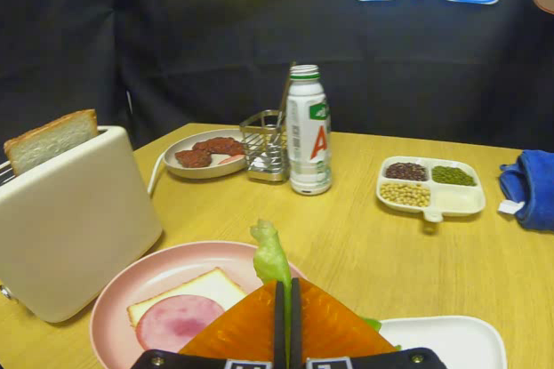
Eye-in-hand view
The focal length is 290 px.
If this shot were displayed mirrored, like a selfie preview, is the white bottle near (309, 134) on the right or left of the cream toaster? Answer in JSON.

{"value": "left"}

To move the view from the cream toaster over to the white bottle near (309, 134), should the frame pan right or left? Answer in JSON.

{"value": "right"}

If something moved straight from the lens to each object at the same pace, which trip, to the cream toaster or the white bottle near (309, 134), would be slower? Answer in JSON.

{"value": "the white bottle"}

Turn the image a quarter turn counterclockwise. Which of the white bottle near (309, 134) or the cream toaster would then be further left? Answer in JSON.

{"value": "the white bottle"}

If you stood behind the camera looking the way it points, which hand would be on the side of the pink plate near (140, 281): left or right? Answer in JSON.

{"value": "left"}

